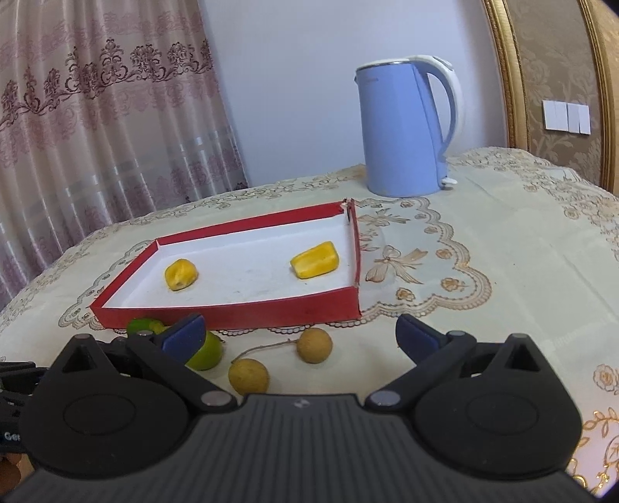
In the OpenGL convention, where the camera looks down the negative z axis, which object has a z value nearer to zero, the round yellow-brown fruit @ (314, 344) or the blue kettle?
the round yellow-brown fruit
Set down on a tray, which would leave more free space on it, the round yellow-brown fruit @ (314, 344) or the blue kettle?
the round yellow-brown fruit
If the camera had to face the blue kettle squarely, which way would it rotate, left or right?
right
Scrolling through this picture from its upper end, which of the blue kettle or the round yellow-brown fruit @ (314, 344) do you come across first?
the blue kettle
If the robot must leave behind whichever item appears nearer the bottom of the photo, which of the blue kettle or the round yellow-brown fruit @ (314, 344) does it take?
the blue kettle
